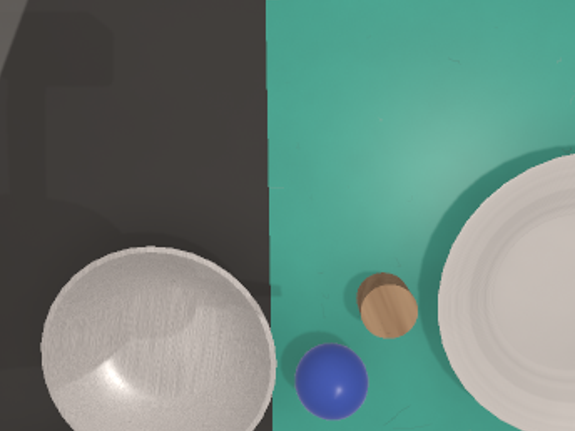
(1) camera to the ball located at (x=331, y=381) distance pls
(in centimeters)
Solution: ~25.2 centimeters
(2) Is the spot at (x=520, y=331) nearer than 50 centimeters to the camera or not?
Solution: yes
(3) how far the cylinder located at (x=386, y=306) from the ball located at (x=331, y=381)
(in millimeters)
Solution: ~48 millimeters
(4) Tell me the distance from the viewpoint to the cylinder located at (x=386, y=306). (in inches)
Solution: ~10.3 inches
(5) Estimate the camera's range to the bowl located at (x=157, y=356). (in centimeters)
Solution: ~29.0 centimeters
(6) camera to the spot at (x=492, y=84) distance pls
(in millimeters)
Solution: ~262 millimeters
